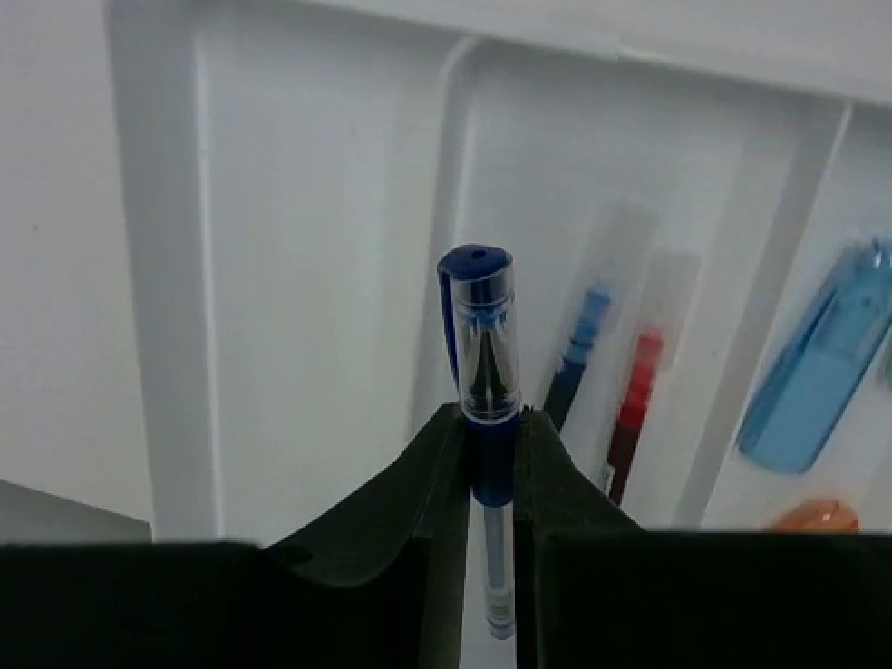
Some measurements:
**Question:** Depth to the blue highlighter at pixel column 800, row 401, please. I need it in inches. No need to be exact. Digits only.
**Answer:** 9

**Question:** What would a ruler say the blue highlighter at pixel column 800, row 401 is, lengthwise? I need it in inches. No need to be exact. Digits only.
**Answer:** 3

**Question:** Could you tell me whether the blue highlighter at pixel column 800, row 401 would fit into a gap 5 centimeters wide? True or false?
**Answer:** True.

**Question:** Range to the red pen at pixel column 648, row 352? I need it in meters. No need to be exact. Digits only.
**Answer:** 0.24

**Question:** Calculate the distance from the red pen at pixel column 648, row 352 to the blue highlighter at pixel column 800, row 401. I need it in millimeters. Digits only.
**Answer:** 52

